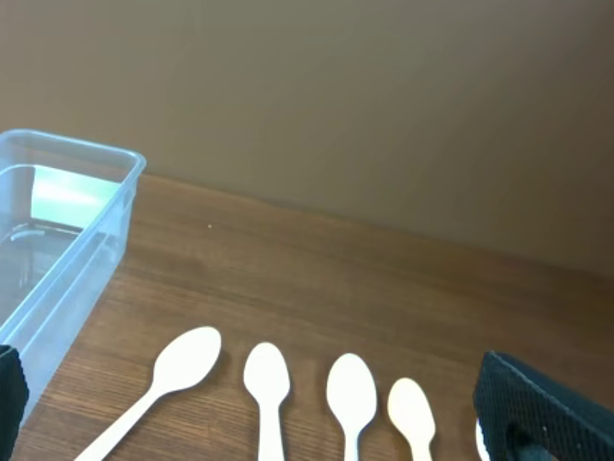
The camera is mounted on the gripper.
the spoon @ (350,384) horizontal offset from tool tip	7 cm to the right
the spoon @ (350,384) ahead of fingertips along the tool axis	19 cm
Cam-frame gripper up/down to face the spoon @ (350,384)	Down
